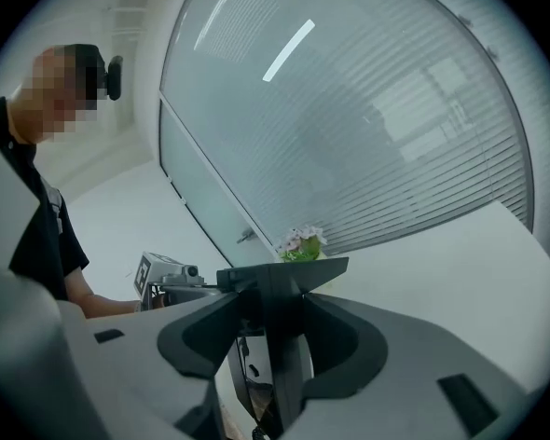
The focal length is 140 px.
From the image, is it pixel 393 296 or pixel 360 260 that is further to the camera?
pixel 360 260

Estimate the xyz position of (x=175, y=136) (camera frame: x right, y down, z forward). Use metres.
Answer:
(-0.736, -0.629, 0.831)

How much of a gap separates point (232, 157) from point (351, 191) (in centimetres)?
52.9

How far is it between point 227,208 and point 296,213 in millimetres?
484

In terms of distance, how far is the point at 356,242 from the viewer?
1.600 feet

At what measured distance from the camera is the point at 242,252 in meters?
1.075

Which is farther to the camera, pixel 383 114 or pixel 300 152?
pixel 300 152

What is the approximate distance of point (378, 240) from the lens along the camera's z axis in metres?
0.427

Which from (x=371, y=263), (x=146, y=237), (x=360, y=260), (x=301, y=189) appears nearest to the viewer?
(x=371, y=263)

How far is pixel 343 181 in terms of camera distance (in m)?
0.413

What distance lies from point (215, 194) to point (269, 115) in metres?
0.609

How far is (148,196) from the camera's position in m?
1.196

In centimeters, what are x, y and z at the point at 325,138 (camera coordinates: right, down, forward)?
(15.2, -24.2, 37.6)

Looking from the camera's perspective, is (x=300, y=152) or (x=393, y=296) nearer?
(x=393, y=296)

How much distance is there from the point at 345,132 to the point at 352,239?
14.24 inches

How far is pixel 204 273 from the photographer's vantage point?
49.65 inches

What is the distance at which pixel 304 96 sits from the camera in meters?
0.336

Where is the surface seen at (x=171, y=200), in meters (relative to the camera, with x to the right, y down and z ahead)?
(-1.114, -0.211, 1.316)

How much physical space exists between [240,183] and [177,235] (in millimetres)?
1052

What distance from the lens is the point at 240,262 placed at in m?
1.217

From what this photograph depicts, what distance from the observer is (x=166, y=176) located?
134.8 centimetres

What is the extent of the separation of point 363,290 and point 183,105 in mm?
1212

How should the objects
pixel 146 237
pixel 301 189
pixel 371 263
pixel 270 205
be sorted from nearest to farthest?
1. pixel 371 263
2. pixel 301 189
3. pixel 270 205
4. pixel 146 237
